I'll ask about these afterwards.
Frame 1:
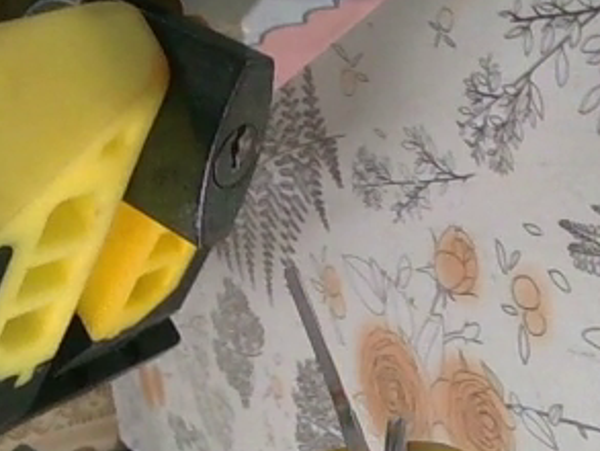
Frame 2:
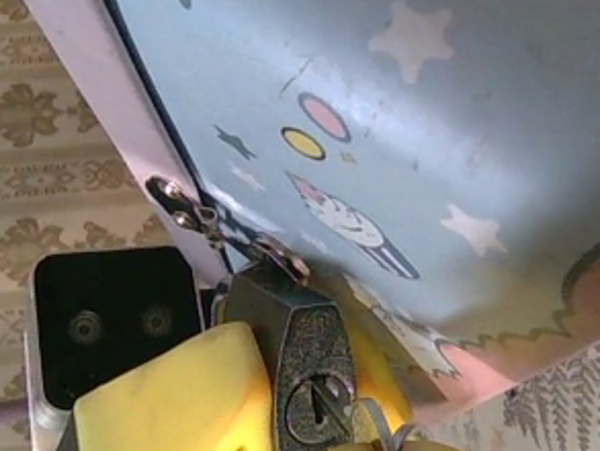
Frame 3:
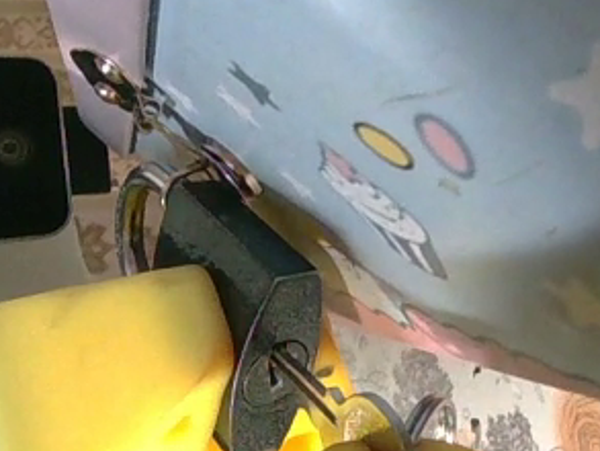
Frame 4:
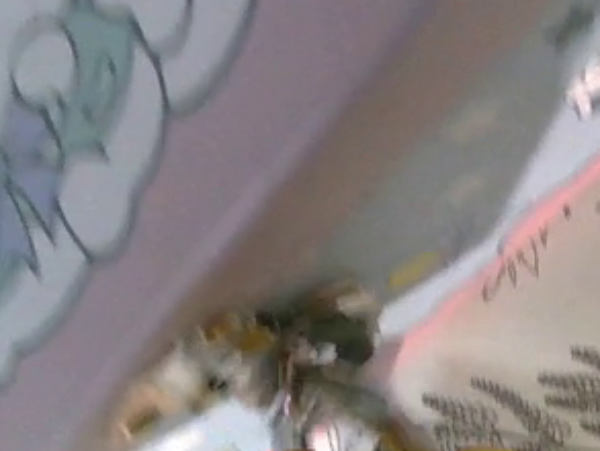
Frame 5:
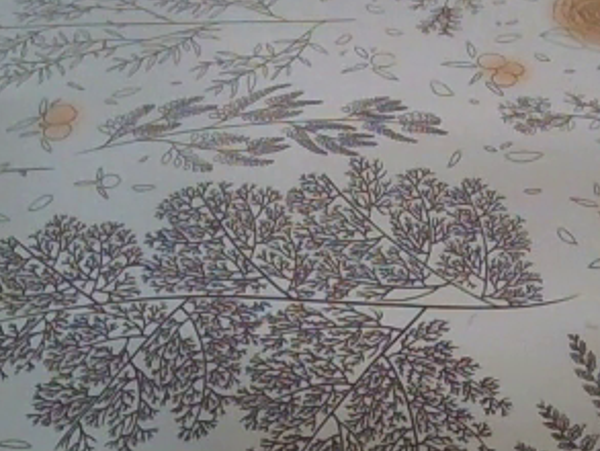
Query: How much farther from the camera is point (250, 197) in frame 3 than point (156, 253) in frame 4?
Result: 4.2 cm.
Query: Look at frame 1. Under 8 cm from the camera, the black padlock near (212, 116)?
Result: No.
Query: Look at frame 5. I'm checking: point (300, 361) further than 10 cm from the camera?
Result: Yes.
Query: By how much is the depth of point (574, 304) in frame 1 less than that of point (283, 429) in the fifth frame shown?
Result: 3.3 cm.
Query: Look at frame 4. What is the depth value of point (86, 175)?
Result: 7.5 cm.
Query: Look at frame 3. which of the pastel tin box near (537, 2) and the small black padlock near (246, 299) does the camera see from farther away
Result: The small black padlock.
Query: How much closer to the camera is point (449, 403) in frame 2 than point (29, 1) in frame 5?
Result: 17.4 cm.
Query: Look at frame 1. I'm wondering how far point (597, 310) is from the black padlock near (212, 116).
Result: 8.3 cm.
